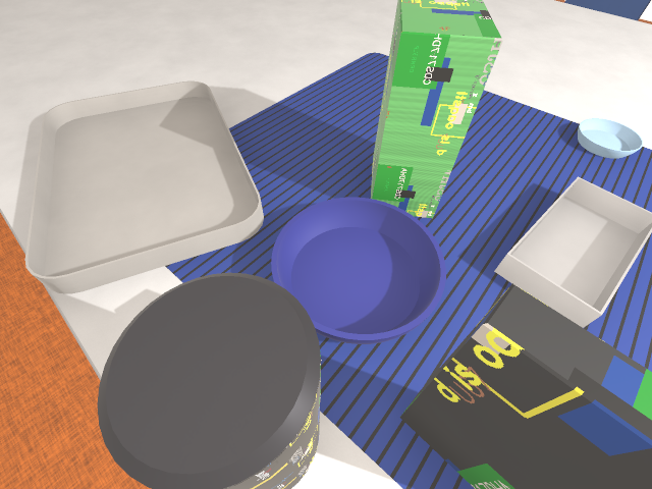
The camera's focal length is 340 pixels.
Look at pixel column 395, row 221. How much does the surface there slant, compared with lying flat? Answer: 73 deg.
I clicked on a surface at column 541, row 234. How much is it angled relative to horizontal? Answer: 1 deg.
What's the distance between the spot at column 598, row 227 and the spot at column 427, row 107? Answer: 8.1 in.
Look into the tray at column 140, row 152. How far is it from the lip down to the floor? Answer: 0.8 in.
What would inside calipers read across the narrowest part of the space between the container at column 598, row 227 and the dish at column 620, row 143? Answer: 3.4 in.
